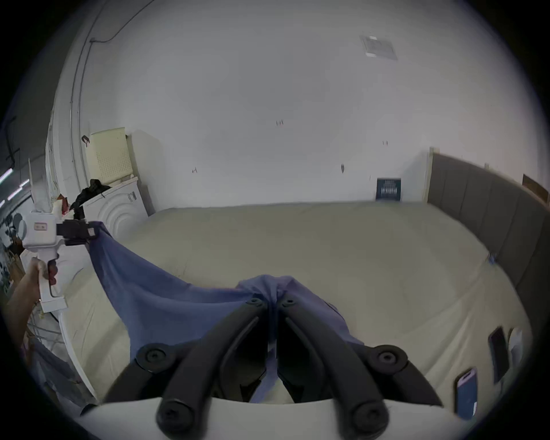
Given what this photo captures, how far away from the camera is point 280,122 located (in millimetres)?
806

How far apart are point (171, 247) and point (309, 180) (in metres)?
0.810

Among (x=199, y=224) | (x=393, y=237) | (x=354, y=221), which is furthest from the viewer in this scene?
(x=199, y=224)

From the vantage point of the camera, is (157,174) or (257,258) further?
(157,174)

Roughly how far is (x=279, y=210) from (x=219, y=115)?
703 mm

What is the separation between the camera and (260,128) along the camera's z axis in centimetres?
84.2

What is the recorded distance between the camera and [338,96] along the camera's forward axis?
67.6 cm

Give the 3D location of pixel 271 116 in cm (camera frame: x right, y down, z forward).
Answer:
(-2.3, -58.6, 79.9)

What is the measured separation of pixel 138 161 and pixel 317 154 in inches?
60.04

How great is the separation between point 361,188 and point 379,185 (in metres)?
0.119

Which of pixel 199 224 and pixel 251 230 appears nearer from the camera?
pixel 251 230

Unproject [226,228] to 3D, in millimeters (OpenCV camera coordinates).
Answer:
(-229, 39, 737)

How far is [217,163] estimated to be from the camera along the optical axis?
98.4 centimetres

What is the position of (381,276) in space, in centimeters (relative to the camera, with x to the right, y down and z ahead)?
(28.8, 15.2, 36.5)

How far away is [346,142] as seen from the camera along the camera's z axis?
787mm

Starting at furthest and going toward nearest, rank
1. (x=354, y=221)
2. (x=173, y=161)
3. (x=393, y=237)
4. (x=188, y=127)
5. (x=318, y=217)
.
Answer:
(x=173, y=161) > (x=188, y=127) > (x=318, y=217) > (x=354, y=221) > (x=393, y=237)

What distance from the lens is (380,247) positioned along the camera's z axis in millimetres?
468

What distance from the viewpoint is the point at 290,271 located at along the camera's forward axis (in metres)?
0.446

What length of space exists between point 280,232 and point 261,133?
0.593 meters

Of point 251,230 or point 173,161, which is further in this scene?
point 173,161

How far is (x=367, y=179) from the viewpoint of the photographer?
2.798 ft

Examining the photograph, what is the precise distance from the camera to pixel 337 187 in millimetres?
912

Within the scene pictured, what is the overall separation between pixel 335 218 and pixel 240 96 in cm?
87.2
